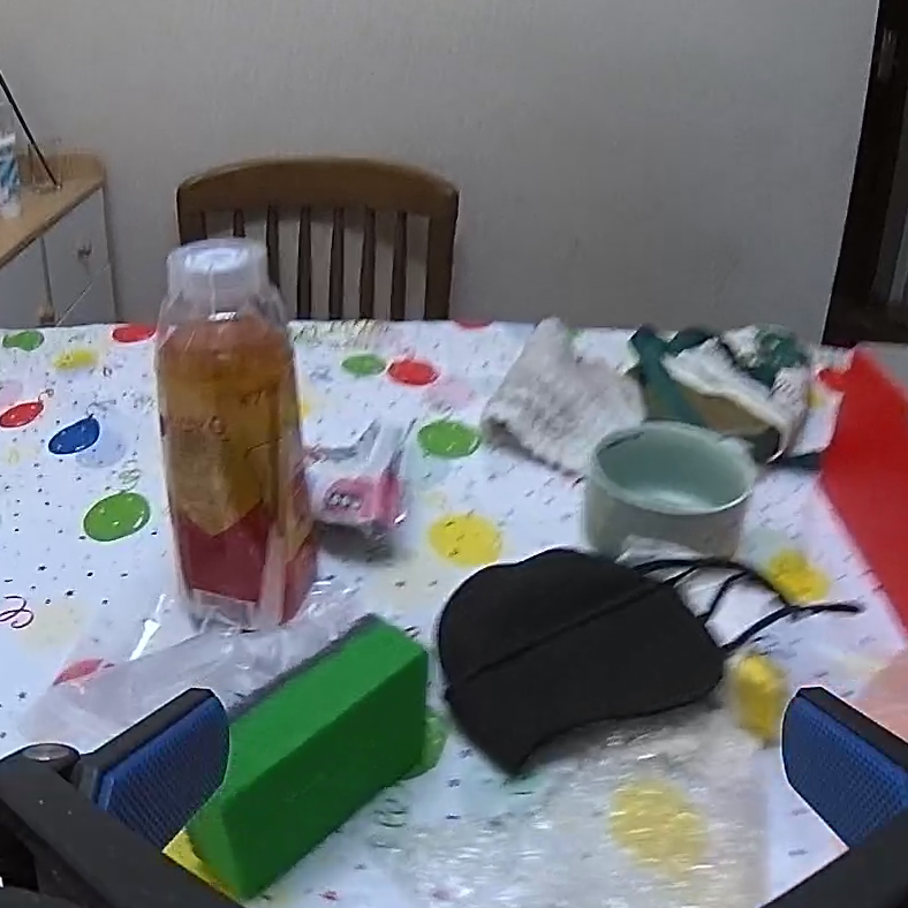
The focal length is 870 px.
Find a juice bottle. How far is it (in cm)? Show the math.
Position in the image: (232, 461)
Endpoints: (162, 442), (301, 427)
Apparent size = √((301 - 162)² + (442 - 427)²) = 140 px
Real size ≈ 6.4 cm
Depth = focal length · real size / apparent size = 870 · 6.4 / 140 = 39.8 cm
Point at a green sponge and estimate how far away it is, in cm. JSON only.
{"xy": [320, 759], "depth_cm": 29.0}
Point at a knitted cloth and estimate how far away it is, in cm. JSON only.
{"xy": [543, 401], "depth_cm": 58.4}
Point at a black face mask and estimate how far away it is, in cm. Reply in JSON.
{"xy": [574, 649], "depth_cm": 37.5}
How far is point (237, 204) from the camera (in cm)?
125.3
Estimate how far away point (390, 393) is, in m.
0.646
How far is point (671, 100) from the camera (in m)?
1.296
